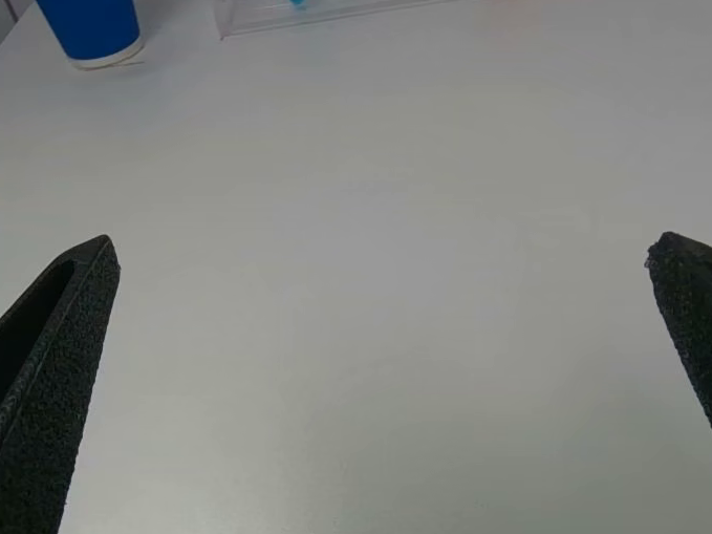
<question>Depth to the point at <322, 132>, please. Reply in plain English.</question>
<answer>The distance between the lens and the point at <322, 132> is 39.8cm.</answer>
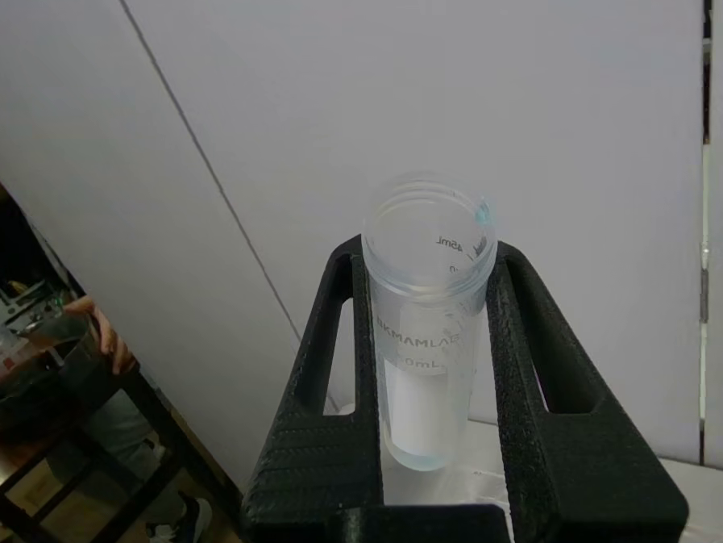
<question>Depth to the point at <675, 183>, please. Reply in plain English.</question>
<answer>The distance between the lens and the point at <675, 183> is 30.8cm.</answer>
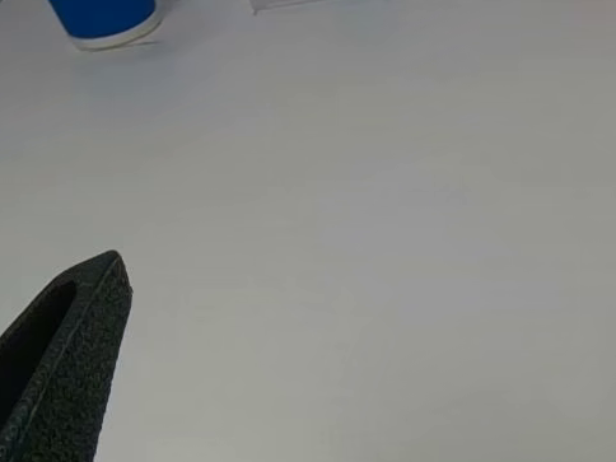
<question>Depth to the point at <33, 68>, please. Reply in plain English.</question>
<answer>The distance between the lens and the point at <33, 68> is 54.4cm.</answer>
